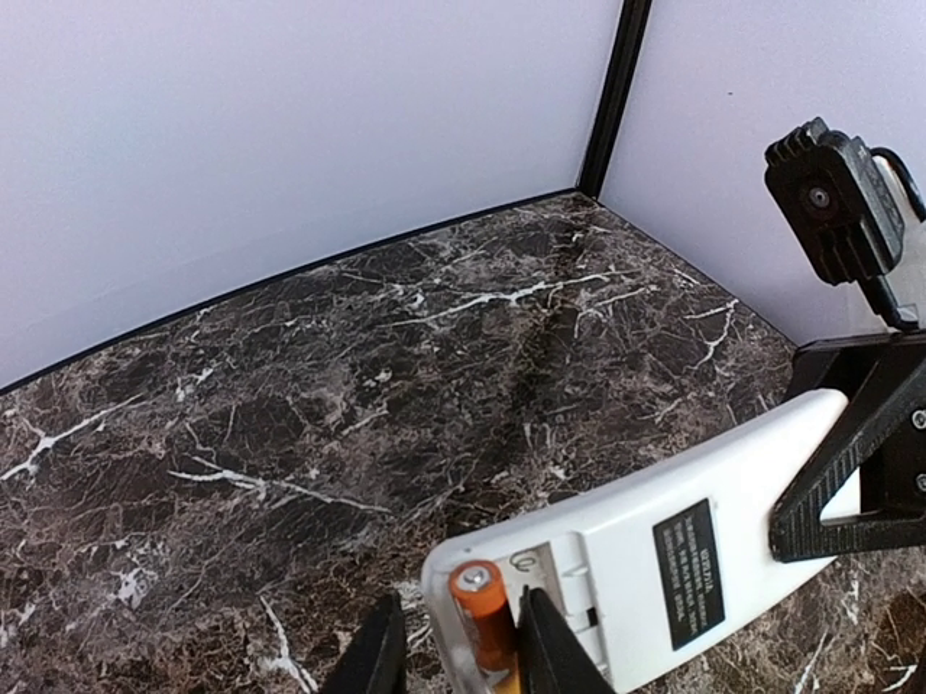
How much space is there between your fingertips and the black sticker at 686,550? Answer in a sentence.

The fingertips are 53 millimetres from the black sticker at 686,550.

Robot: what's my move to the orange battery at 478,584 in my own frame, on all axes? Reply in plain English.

3 millimetres to the right, 12 millimetres up and 3 millimetres back, relative to the hand.

